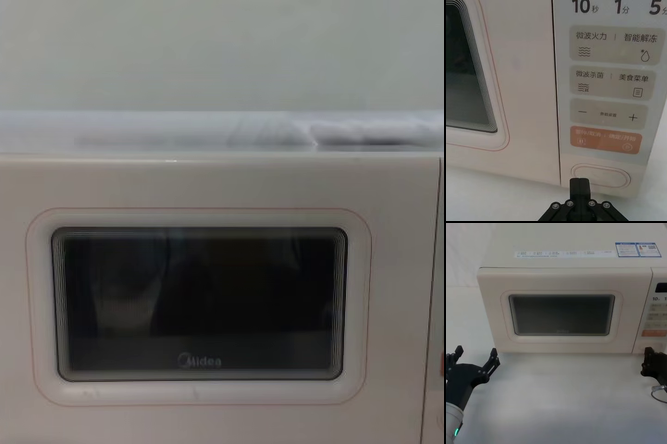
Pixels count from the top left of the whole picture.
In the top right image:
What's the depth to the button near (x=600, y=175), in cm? About 19.2 cm.
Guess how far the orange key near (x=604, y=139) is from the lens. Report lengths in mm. The depth is 167 mm.
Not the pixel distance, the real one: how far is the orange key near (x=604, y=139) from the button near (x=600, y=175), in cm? The distance is about 4.6 cm.
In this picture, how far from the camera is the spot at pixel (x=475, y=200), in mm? The camera is 228 mm from the spot at pixel (x=475, y=200).
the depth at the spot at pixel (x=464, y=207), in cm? Its depth is about 22.2 cm.
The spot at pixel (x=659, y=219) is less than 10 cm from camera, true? nope
